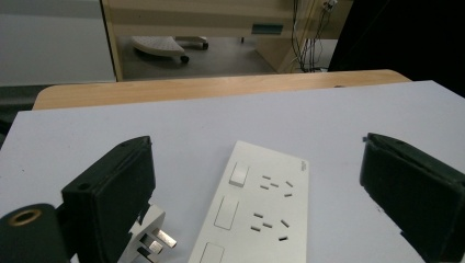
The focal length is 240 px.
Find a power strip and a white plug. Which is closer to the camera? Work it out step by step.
Power strip: at (258, 210), depth ≈ 20.7 cm
White plug: at (148, 239), depth ≈ 17.2 cm
Compare the depths: 17.2 < 20.7
Closer to the camera: white plug
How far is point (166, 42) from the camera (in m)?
1.701
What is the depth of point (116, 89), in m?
0.386
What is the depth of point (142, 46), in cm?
165.2
